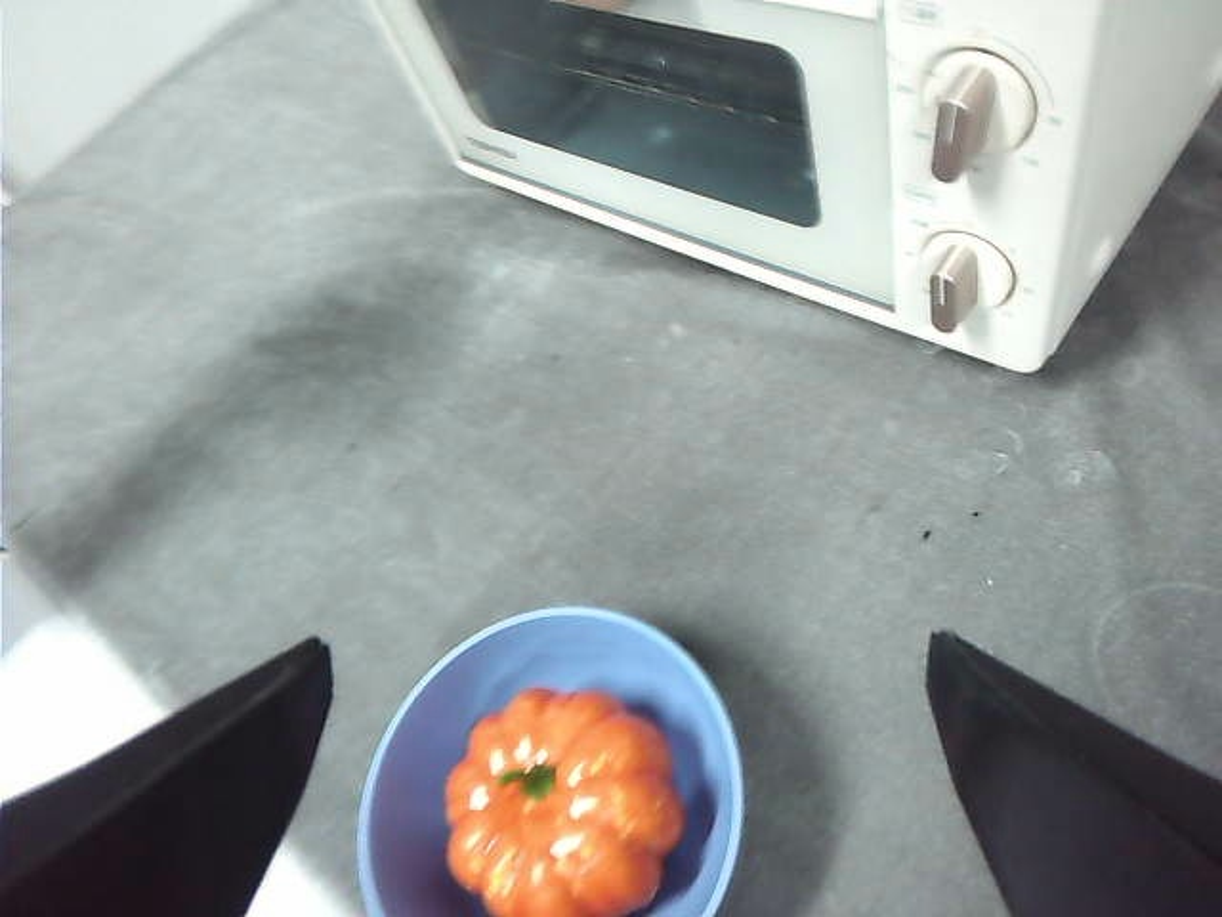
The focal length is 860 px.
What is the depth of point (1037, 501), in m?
0.35
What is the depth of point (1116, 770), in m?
0.08
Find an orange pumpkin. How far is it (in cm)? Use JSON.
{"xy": [562, 801], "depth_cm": 28.5}
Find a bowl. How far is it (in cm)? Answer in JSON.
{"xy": [558, 648], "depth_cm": 34.2}
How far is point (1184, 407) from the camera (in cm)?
35.7
